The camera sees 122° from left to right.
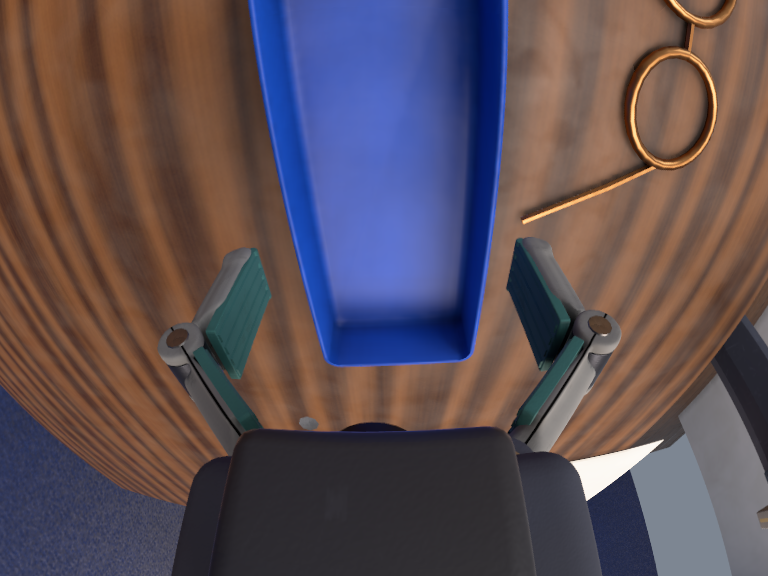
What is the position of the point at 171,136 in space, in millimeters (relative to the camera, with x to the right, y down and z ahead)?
(-125, -89, 173)

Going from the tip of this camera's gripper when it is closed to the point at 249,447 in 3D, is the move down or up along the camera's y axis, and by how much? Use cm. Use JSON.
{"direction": "down", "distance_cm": 2.6}

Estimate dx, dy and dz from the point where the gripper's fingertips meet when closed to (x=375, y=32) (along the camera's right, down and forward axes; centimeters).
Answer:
(-0.5, -11.3, 0.5)

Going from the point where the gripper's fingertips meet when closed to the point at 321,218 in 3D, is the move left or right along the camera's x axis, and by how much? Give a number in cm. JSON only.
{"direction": "left", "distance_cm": 3.8}

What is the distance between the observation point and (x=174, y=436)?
1.432 feet

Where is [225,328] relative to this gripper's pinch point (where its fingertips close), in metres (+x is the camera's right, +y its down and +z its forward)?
(-0.049, 0.021, -0.034)

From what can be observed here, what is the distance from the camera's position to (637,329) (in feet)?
0.927

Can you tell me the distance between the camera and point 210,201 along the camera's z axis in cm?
20.3

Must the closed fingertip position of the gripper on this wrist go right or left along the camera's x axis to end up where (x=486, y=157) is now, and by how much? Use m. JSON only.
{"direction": "right", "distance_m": 0.048}

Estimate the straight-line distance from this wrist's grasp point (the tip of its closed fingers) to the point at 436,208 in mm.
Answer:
84

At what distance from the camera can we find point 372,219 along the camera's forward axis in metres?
0.210

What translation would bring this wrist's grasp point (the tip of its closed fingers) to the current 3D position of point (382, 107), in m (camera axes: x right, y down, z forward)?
(-0.002, -0.083, 0.031)

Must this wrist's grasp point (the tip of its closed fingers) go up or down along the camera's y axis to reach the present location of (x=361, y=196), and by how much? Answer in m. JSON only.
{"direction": "up", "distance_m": 0.044}

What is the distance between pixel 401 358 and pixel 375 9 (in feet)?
0.683

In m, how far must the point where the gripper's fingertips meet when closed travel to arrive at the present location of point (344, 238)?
0.090

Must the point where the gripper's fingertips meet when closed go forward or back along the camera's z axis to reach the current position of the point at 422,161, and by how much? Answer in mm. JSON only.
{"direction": "forward", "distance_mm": 50}

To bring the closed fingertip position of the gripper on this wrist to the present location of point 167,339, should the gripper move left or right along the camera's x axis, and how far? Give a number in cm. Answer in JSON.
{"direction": "left", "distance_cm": 6.5}

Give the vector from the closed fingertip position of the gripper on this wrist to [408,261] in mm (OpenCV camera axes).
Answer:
(15, -9, 94)

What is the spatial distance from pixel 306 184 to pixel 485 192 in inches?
3.80

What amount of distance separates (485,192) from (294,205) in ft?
0.309
